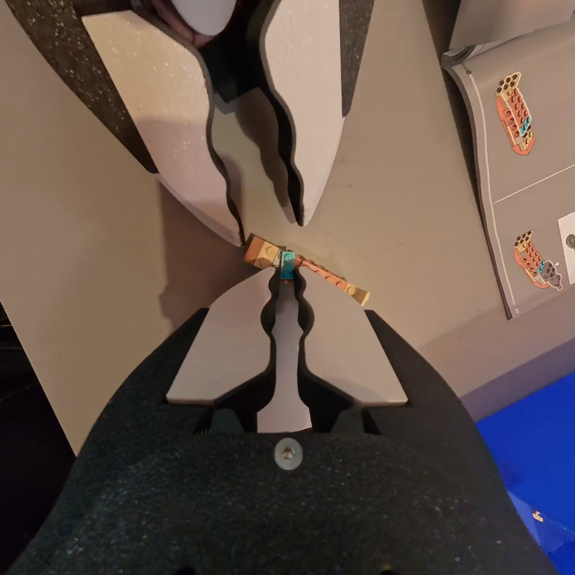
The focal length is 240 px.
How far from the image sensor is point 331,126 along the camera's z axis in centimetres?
9.9

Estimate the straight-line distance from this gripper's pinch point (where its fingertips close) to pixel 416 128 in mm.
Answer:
129

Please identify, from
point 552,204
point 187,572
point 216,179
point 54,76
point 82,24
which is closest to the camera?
point 187,572

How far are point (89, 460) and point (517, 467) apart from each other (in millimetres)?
241

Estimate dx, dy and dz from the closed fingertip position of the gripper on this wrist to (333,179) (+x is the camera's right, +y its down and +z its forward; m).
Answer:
(0.031, -0.061, 0.014)

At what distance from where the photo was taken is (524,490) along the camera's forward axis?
14.9cm

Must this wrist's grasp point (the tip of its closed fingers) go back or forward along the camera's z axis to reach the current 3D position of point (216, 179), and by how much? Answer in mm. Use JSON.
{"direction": "back", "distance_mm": 44}

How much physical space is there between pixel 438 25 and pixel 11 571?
27.5 centimetres

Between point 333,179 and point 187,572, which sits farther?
point 333,179

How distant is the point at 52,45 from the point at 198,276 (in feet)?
0.359

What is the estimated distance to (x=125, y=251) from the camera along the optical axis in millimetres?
149

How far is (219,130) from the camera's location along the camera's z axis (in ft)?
0.474

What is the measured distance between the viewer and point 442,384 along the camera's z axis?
68 mm

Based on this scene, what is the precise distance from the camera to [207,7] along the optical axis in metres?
0.083

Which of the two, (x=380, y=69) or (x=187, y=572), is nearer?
(x=187, y=572)

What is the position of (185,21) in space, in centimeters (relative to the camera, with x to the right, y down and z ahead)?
(-3.7, -9.5, 8.6)

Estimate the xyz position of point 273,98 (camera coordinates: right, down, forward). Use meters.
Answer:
(-0.005, -0.070, 0.089)

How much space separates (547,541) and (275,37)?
1.475 feet

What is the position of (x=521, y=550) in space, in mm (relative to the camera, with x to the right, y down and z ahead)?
(40, 45, 41)

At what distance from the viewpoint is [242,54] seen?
11.1cm

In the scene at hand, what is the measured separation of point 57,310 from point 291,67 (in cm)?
18.1

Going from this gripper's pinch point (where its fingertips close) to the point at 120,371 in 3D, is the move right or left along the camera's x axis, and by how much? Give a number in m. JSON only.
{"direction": "left", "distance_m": 0.110}

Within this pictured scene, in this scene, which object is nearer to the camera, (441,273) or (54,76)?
(54,76)

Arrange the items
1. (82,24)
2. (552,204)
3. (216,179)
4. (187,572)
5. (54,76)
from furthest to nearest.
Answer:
(552,204) > (54,76) > (216,179) > (82,24) > (187,572)

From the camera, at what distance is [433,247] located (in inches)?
6.91

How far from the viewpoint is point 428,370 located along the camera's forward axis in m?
0.072

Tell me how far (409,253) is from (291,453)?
161 mm
